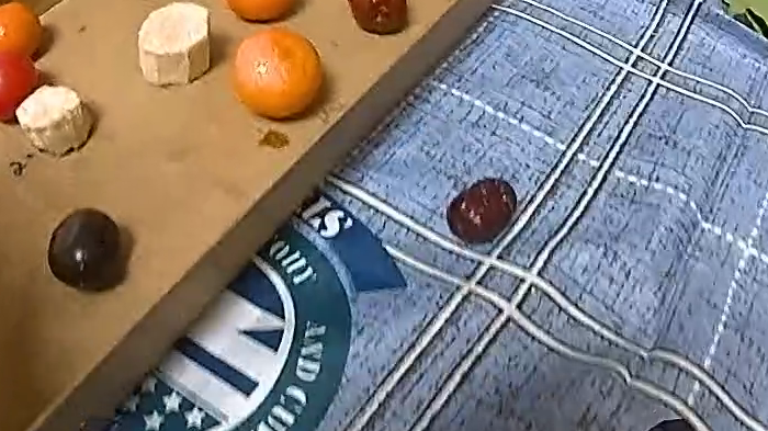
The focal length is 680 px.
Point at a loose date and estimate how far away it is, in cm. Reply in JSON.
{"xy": [482, 210], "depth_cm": 23.1}
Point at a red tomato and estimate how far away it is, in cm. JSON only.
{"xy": [3, 84], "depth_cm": 24.3}
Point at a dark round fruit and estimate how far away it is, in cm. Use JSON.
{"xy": [87, 248], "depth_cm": 20.3}
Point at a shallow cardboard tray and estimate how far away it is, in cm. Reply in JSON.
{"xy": [176, 290], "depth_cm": 18.8}
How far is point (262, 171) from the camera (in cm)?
25.0
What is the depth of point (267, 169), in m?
0.251
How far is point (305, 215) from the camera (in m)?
0.241
